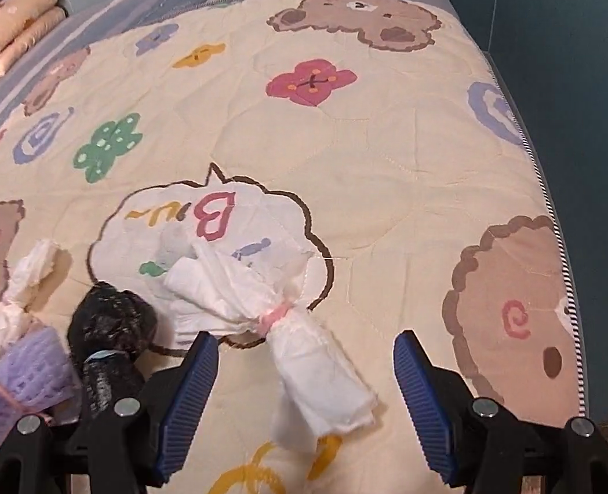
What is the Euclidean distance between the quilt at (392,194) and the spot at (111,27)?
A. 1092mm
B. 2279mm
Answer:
A
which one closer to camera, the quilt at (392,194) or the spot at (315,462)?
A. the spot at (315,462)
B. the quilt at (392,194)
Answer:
A
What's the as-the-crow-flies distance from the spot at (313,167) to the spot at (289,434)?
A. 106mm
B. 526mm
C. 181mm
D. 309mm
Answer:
C
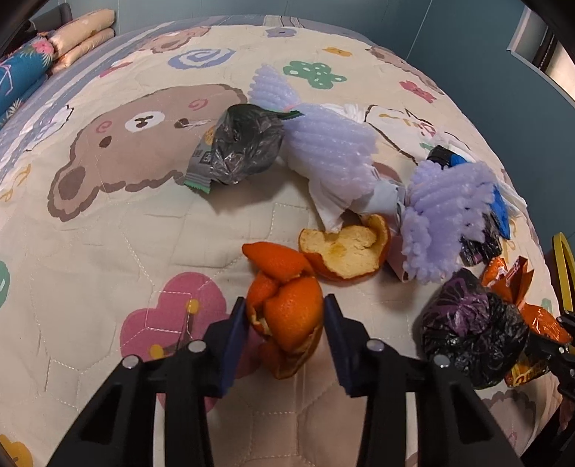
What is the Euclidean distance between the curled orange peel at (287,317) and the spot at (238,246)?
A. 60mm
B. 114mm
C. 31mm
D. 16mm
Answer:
A
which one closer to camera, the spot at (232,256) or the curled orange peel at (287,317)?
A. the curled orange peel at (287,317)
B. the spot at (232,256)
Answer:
A
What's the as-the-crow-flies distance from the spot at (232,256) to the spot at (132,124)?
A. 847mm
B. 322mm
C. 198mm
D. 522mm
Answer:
C
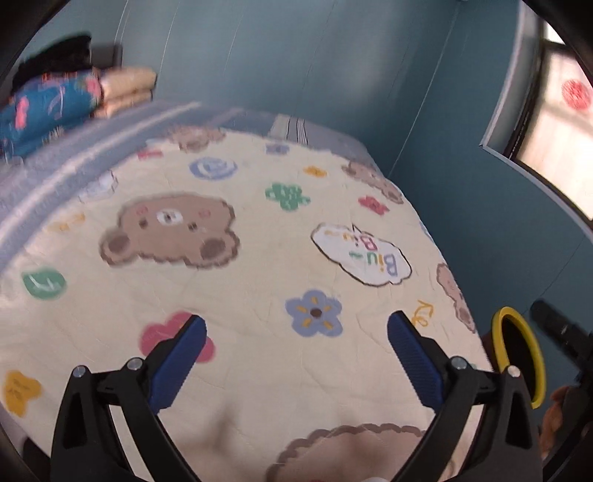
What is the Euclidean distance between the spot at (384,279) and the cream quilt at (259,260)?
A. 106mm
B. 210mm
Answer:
B
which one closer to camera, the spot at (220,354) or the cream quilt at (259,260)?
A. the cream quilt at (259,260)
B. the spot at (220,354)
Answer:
B
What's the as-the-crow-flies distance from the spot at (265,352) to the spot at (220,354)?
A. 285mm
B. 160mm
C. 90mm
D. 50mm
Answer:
D
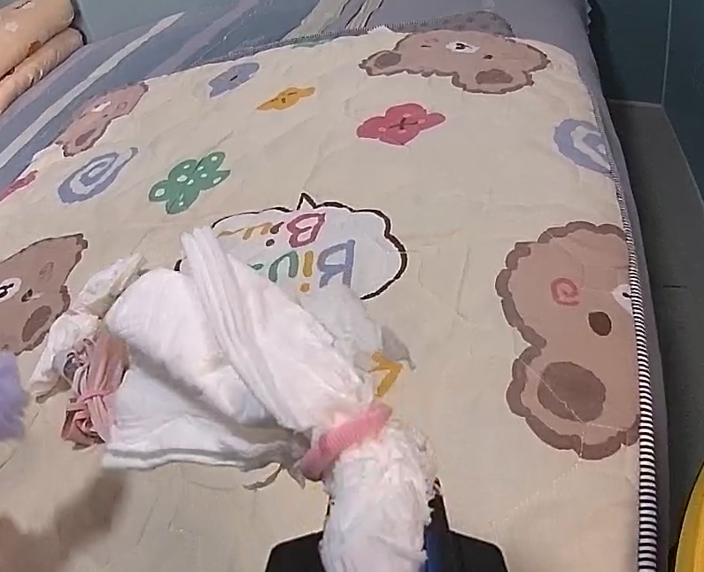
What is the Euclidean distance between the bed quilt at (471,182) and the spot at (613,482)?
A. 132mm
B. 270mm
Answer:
B
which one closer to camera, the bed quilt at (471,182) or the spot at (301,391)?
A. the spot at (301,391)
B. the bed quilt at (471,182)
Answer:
A
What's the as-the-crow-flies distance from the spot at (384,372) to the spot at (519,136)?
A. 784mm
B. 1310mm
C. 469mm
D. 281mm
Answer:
D
